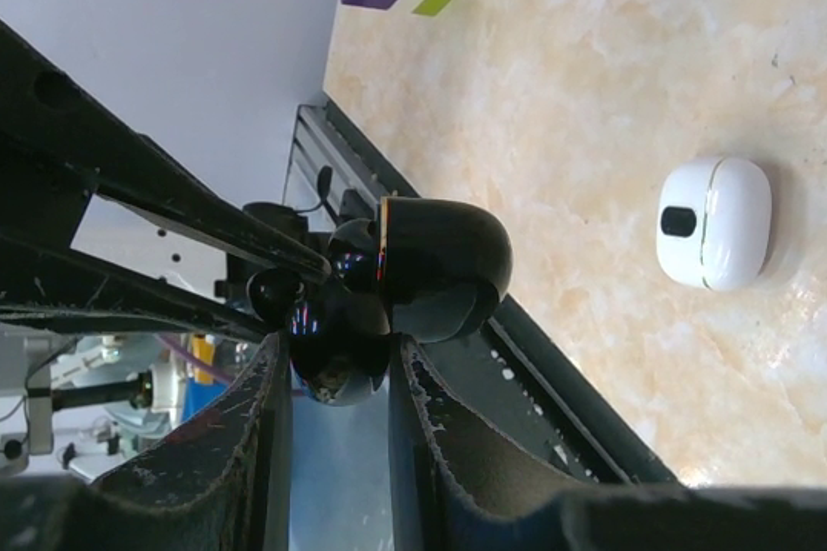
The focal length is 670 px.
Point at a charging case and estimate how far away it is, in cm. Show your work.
Location: (714, 206)
Opposite edges: (709, 290), (718, 156)
Apparent size = sqrt((718 - 709)^2 + (290 - 156)^2) = 134 px
Real size: about 5.2 cm
Depth = focal length * real size / apparent size = 670 * 5.2 / 134 = 26.0 cm
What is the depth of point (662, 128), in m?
0.309
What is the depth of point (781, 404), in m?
0.255
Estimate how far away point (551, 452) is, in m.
0.381
